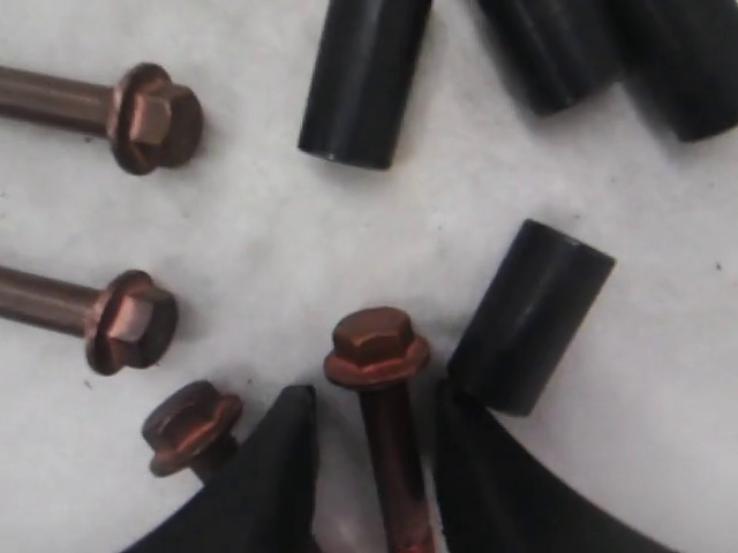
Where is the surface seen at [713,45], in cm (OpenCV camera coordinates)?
(5.5, -3.3, 9.2)

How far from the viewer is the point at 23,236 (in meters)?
0.12

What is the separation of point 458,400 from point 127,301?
0.06 meters

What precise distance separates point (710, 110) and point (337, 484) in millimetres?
103

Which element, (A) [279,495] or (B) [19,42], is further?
(B) [19,42]

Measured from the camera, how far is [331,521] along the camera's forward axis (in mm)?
127

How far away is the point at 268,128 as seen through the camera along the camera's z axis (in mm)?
110

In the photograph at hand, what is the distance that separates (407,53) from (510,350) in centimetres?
5.4

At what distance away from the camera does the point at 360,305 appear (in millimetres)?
118

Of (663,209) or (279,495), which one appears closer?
(279,495)

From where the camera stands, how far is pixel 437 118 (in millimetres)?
107

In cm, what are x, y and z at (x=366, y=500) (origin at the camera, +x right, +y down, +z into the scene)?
(-0.1, 5.5, 12.6)

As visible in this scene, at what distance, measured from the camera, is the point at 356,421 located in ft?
0.40

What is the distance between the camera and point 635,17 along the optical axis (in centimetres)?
9.5

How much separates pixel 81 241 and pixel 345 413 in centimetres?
6.5

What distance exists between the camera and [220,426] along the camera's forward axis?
10.6 centimetres

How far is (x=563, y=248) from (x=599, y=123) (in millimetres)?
28

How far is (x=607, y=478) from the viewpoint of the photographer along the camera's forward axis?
0.413 feet

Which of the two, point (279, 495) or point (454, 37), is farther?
point (454, 37)

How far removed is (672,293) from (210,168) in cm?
9.5

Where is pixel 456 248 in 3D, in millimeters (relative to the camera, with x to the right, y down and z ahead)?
(17, -1, 114)
